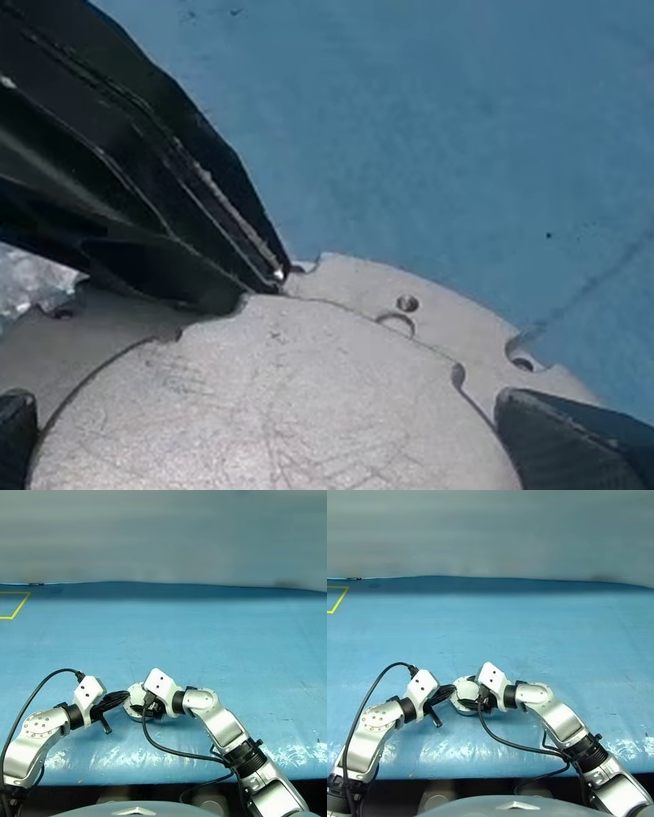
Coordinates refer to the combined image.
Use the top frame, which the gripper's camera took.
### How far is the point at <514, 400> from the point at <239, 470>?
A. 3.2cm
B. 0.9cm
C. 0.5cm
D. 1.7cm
A.

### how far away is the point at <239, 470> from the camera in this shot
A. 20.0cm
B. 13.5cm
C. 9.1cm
C.

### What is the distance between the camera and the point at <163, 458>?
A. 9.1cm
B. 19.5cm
A.

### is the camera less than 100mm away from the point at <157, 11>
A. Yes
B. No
B.

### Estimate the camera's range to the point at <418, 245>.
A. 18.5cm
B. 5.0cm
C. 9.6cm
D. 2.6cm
A.

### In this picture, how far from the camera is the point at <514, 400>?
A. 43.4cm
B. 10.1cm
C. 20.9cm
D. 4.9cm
B.

